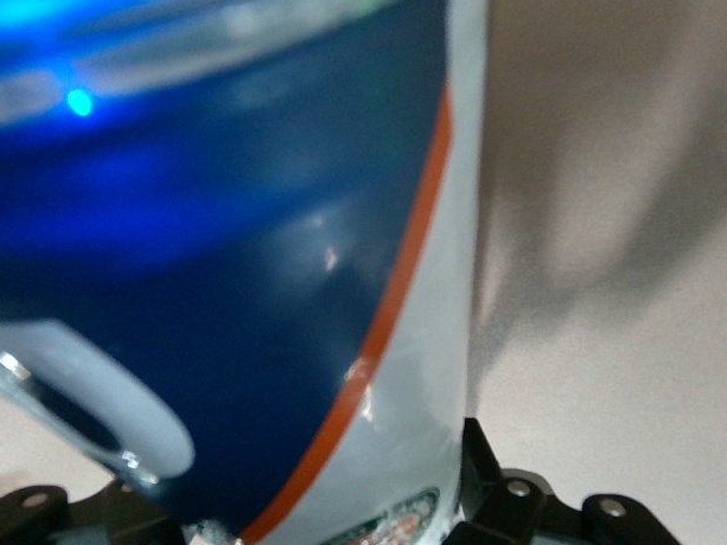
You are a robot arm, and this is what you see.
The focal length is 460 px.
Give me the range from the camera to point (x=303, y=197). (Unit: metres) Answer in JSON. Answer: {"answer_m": 0.155}
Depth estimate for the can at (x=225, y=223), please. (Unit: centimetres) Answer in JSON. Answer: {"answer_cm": 15.8}
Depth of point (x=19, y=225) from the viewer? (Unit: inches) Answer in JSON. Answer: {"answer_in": 6.3}
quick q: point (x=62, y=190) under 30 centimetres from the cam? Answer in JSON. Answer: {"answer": true}
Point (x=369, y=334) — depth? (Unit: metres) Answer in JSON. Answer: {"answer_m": 0.181}
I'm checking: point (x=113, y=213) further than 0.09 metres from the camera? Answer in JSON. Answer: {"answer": true}
